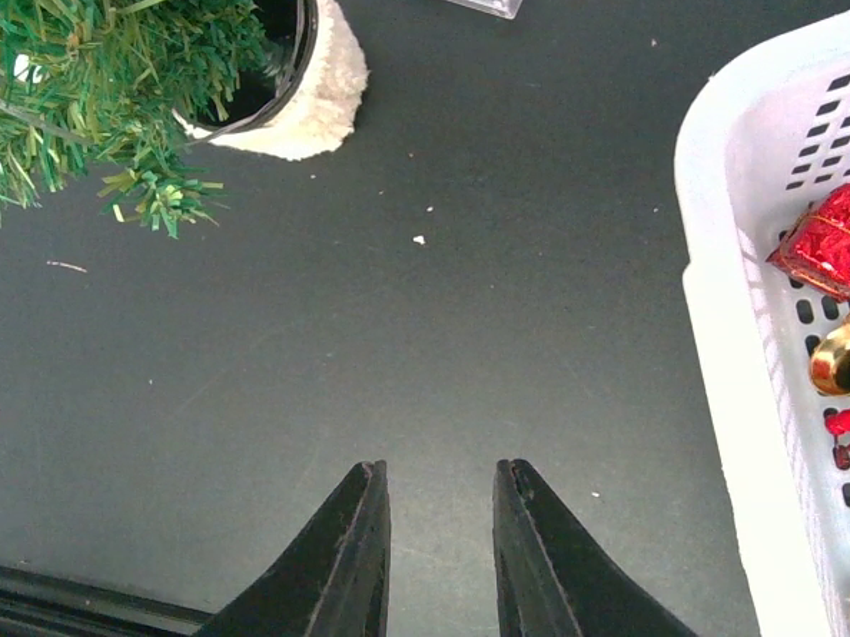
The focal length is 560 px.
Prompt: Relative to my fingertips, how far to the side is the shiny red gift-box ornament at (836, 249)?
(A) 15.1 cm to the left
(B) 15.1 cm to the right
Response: (B) 15.1 cm to the right

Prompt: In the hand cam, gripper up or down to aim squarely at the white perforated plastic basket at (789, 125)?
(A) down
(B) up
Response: (B) up

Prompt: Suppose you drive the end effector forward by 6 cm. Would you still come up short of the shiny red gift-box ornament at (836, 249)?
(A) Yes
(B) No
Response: (A) Yes

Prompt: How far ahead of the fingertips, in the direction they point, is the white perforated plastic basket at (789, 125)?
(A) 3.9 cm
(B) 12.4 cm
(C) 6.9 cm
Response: (B) 12.4 cm

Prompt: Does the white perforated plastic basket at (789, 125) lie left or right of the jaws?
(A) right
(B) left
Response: (A) right

